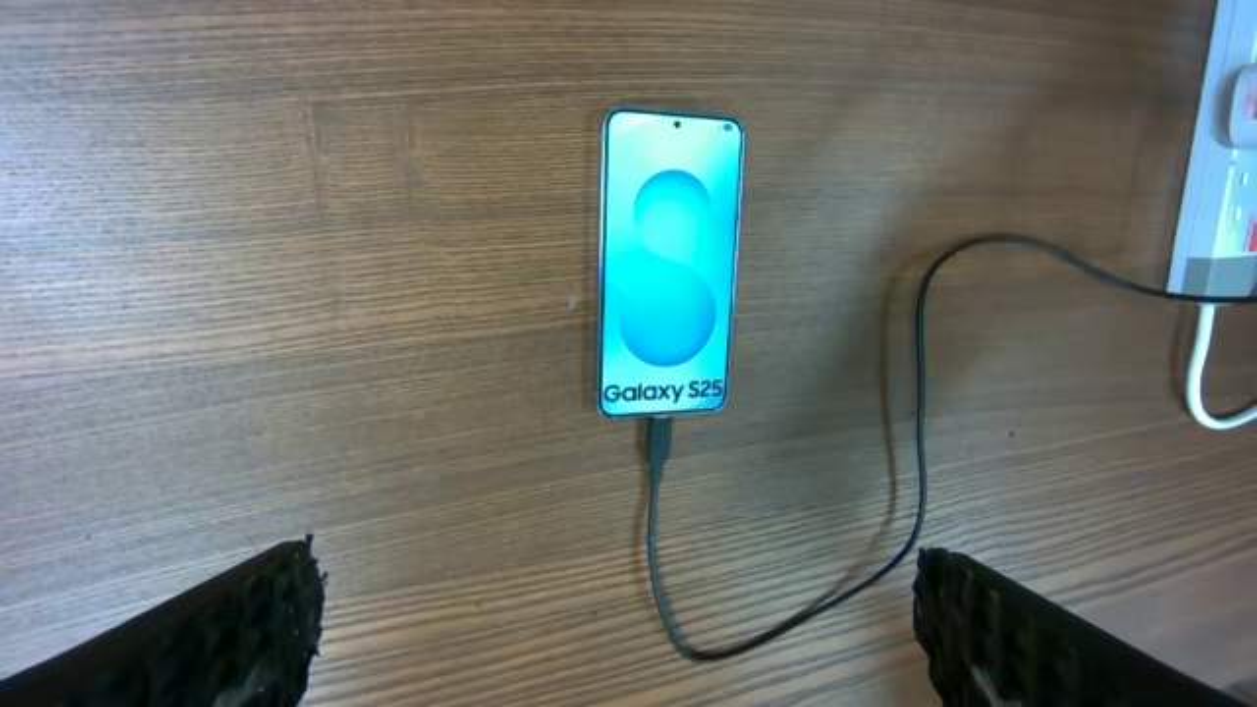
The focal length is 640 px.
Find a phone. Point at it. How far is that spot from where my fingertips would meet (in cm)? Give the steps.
Where the fingertips would meet: pixel (623, 581), depth ≈ 9.5 cm
Phone: pixel (670, 150), depth ≈ 29.8 cm
Ahead = object depth - fingertip depth = 29.8 - 9.5 = 20.3 cm
Right of the fingertips ≈ 2.0 cm
Down from the fingertips ≈ -13.0 cm
Total distance = √(ahead² + right² + down²) = √(20.3² + 2.0² + (-13.0)²) = 24.2 cm
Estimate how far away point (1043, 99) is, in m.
0.372
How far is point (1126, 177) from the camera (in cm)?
40.6
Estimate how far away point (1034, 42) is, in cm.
36.1
